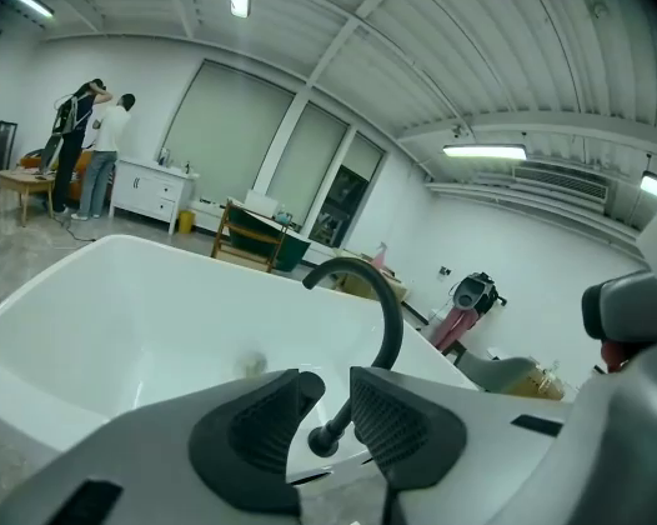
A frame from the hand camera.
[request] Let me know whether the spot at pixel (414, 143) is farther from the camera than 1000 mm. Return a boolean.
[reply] true
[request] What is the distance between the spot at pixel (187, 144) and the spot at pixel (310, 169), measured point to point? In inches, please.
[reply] The distance is about 74.5 in.
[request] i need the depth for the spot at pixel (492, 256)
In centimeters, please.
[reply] It's 249.0 cm away.
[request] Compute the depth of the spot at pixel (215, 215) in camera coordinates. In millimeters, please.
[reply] Its depth is about 2510 mm.
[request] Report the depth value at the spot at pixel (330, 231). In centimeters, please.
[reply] 350.8 cm, roughly.
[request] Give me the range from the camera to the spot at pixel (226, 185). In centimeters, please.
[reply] It's 254.5 cm away.
